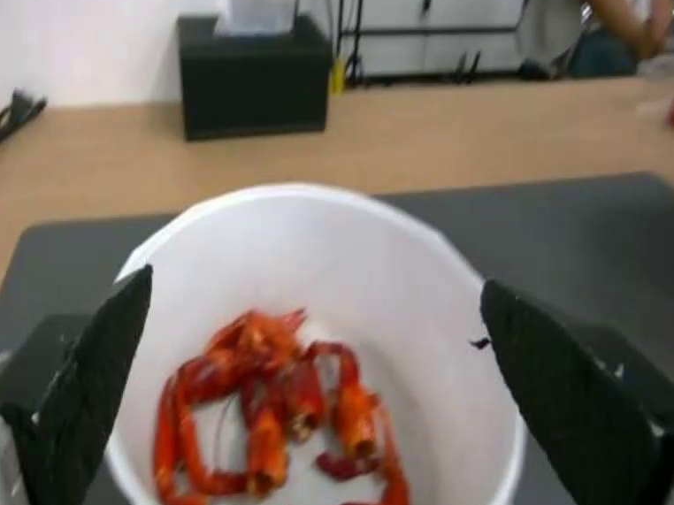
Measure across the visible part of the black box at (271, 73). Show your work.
Physical span ≈ 19.7 cm
Edge pixels: (181, 78), (329, 70)
Apparent span = √((329 − 181)² + (78 − 70)²) = 148 px
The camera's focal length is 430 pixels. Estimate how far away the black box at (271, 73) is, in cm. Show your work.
Distance = focal length × physical span ÷ apparent span = 430 × 19.7 ÷ 148 = 57.2 cm
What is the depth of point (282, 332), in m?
0.337
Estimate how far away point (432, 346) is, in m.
0.286
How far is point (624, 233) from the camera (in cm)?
49.6
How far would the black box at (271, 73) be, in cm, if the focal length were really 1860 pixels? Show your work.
Distance = focal length × physical span ÷ apparent span = 1860 × 19.7 ÷ 148 = 247.6 cm
